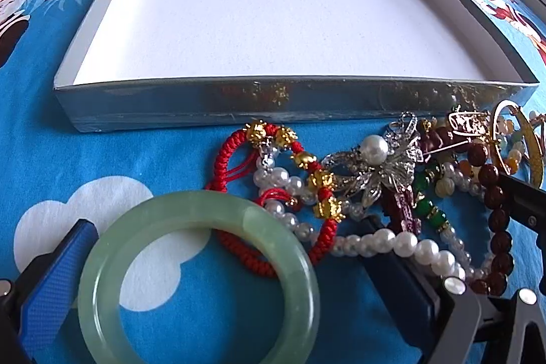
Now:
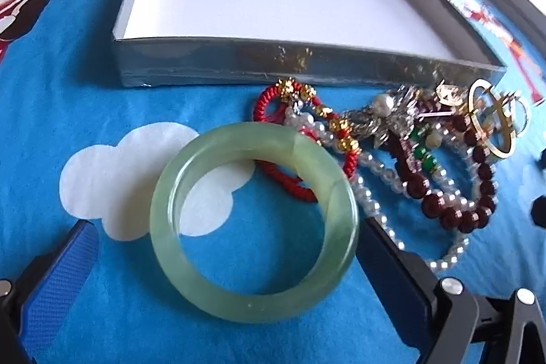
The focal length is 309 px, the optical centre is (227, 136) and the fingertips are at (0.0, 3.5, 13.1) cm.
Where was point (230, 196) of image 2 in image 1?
[178, 269]
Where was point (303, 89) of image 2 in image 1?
[279, 133]
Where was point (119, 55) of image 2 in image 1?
[64, 103]
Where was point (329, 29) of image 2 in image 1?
[328, 46]
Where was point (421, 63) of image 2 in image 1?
[435, 86]
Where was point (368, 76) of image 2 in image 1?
[368, 106]
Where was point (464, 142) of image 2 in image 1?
[480, 184]
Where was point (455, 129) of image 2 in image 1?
[473, 166]
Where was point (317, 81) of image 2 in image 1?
[300, 119]
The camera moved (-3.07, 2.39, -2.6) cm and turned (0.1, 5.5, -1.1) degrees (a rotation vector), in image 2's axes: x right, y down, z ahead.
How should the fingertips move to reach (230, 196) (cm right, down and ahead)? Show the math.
Match in image 1: (178, 269)
Lens distortion: small
Without the rotation = (178, 269) rotated by (-0.1, -5.5, 1.1) degrees = (144, 271)
Shift in x = 144 − 230 = -86 px
Pixels from centre = 144 − 227 = -83 px
Depth = (focal length × move right − pixels from centre × move ahead) ÷ shift = (309 × (-3.07) − (-83) × (-2.6)) ÷ (-86) = (-948.63 − 215.8) ÷ (-86) = -1164.43 ÷ (-86) = 13.5 cm
Right of the camera = (x − centre x) × depth ÷ focal length = (230 − 227) × 13.5 ÷ 309 = 0.1 cm
Down from the camera = (y − centre y) × depth ÷ focal length = (196 − 136) × 13.5 ÷ 309 = 2.6 cm
From the fingertips = (right, down, depth) − fingertips = (0.1, 2.6, 13.5) − (0.0, 3.5, 13.1) = (0.1, -0.9, 0.4) cm
Between the fingers? maybe
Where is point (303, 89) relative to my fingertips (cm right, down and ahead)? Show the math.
Match in image 1: (279, 133)
Lens distortion: small
Without the rotation = (279, 133) rotated by (-0.1, -5.5, 1.1) degrees = (249, 134)
Shift in x = 249 − 303 = -54 px
Pixels from centre = 249 − 227 = 22 px
Depth = (focal length × move right − pixels from centre × move ahead) ÷ shift = (309 × (-3.07) − 22 × (-2.6)) ÷ (-54) = (-948.63 − (-57.2)) ÷ (-54) = -891.43 ÷ (-54) = 16.5 cm
Right of the camera ≈ 4.2 cm
Down from the camera ≈ -2.6 cm
From the fingertips = (right, down, depth) − fingertips = (4.2, -2.6, 16.5) − (0.0, 3.5, 13.1) = (4.2, -6.1, 3.4) cm
Between the fingers? no
